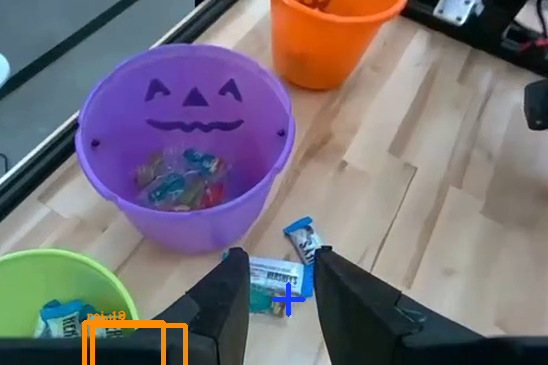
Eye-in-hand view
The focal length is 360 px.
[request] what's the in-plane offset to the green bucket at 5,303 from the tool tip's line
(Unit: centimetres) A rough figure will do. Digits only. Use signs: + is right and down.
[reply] (-20, 11)
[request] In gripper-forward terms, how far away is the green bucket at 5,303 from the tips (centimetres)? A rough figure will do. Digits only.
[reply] 13
